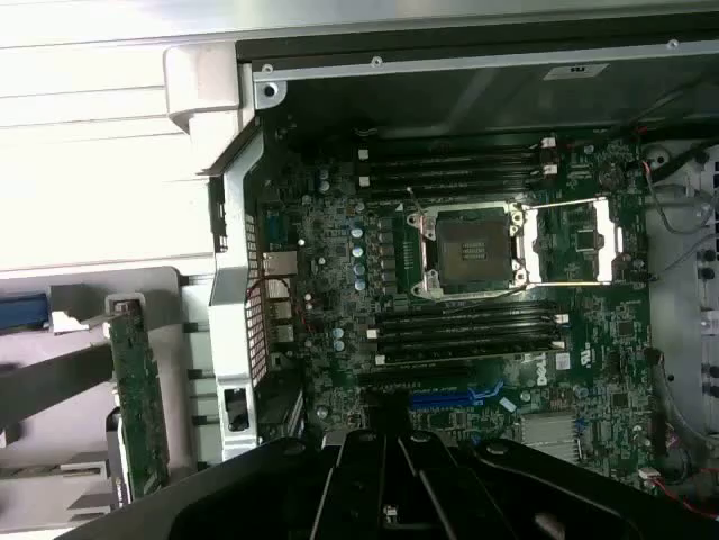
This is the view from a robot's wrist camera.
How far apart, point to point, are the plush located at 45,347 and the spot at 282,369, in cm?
no plush visible

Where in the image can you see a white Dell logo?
542,371

